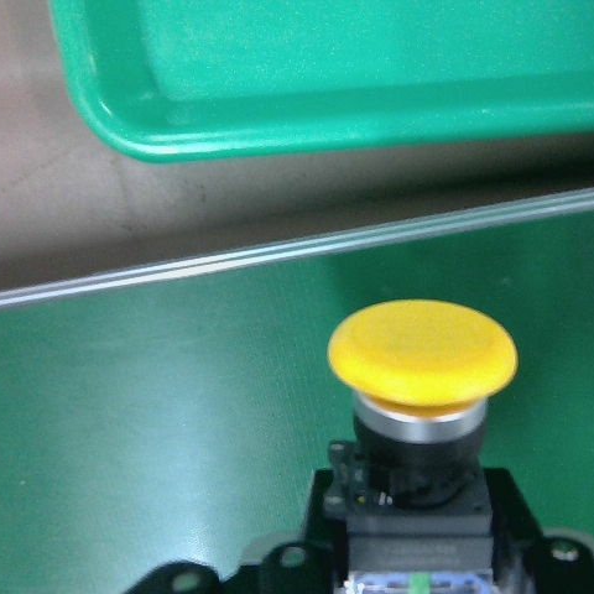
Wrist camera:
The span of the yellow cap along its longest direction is 4.5cm.
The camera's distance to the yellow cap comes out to 13.1cm.
